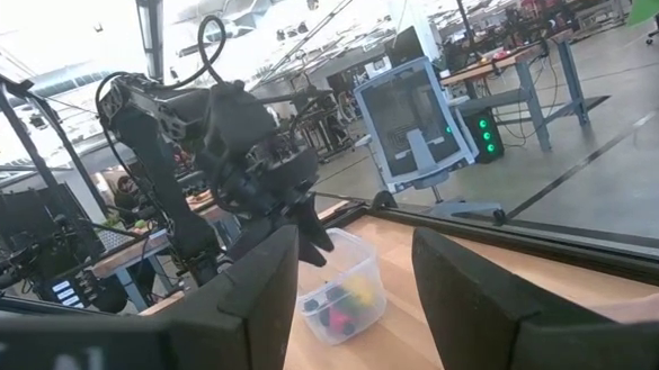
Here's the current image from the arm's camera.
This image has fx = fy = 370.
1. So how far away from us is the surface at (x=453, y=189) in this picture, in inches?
About 129.4 inches.
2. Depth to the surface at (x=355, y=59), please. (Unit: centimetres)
About 505.4 centimetres.
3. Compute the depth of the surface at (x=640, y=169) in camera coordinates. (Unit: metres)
About 2.288 metres.
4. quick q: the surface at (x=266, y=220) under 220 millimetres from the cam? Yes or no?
No.
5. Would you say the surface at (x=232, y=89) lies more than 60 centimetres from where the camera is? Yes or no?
No.
